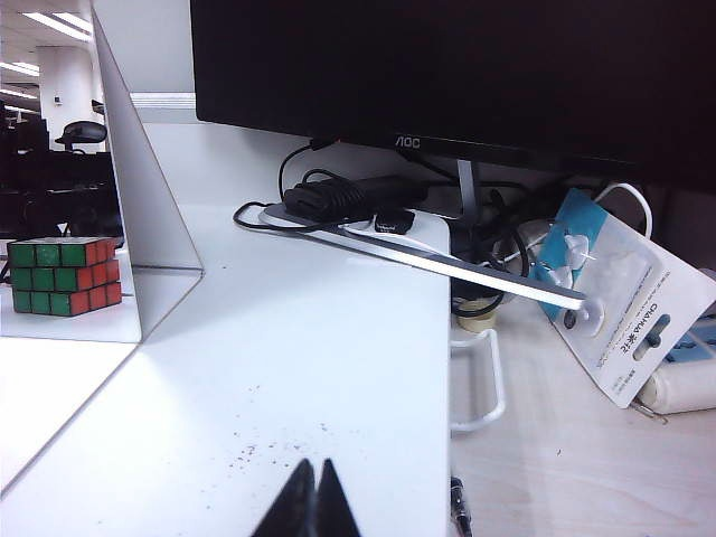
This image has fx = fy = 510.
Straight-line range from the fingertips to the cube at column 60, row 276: 34 centimeters.
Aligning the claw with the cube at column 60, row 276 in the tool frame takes 21 centimeters left and 11 centimeters down.
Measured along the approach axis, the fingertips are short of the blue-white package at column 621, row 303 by 25 centimeters.
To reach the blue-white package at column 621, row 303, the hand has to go right.
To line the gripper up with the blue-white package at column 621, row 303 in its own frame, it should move 20 centimeters right and 14 centimeters down.
